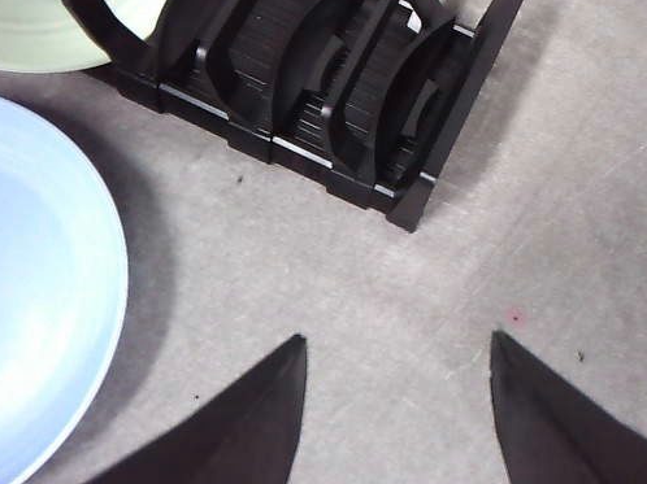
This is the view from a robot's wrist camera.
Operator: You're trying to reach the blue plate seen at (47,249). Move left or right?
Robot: Left, that's it.
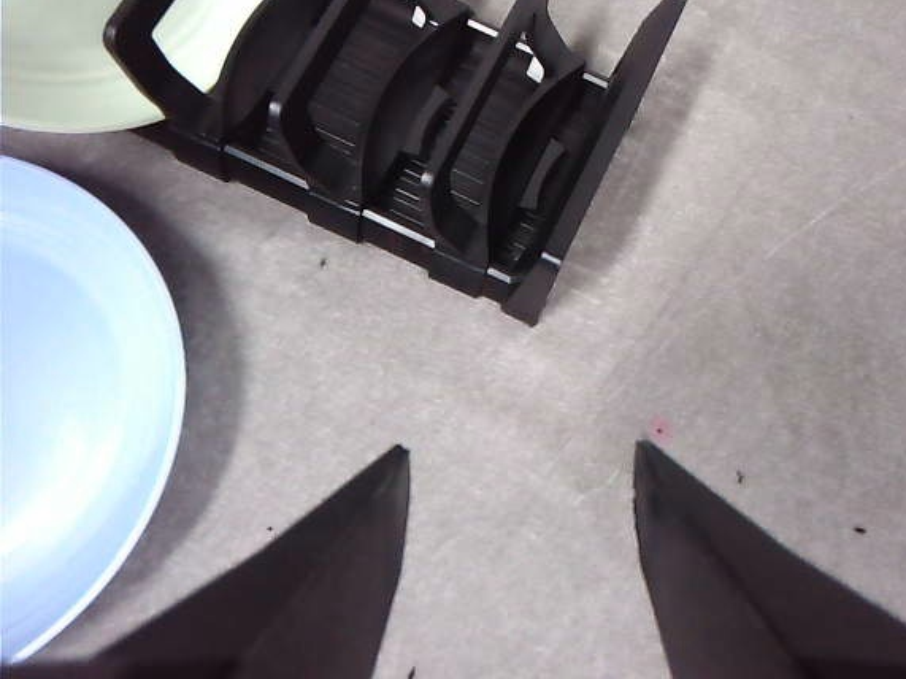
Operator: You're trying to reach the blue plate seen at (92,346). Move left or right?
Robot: Left, that's it.
